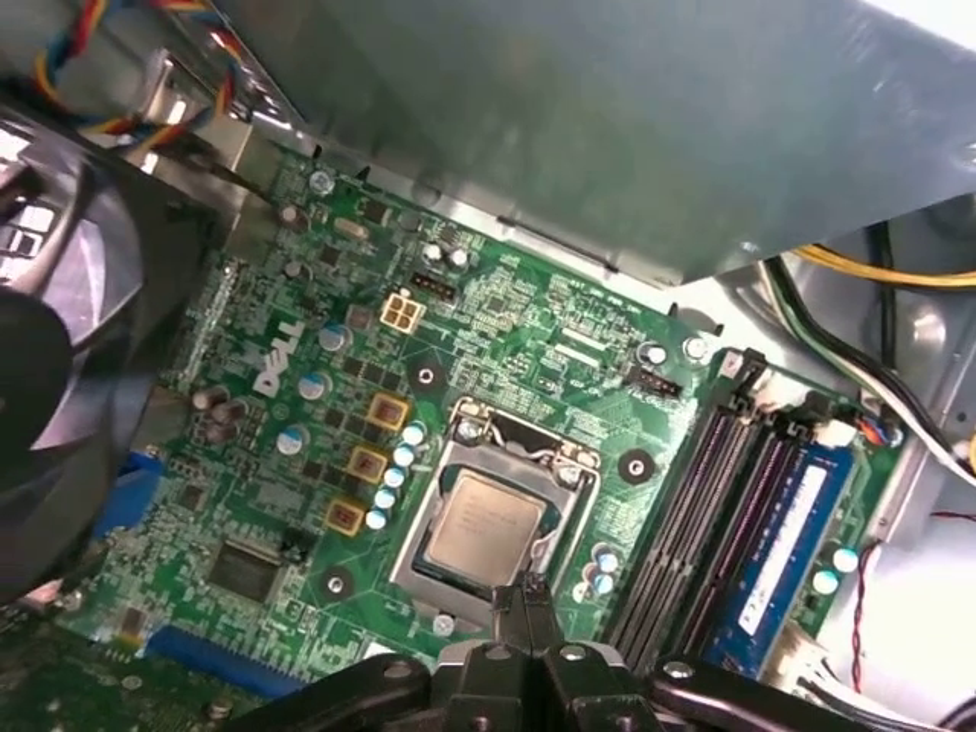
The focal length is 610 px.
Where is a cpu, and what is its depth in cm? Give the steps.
Position in the image: (484, 528)
Edges: (464, 578), (503, 486)
Size in the image = √((503 - 464)² + (578 - 486)²) = 100 px
Physical size ≈ 3.3 cm
Distance from the camera = focal length × physical size / size in the image = 610 × 3.3 / 100 = 20.1 cm
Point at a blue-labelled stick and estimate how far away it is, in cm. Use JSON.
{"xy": [784, 540], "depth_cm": 18.3}
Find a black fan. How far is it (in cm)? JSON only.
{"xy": [60, 351], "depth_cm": 10.9}
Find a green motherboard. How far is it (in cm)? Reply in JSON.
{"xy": [504, 328], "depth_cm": 19.9}
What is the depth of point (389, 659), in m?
0.10
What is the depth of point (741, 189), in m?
0.11
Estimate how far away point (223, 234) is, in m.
0.17
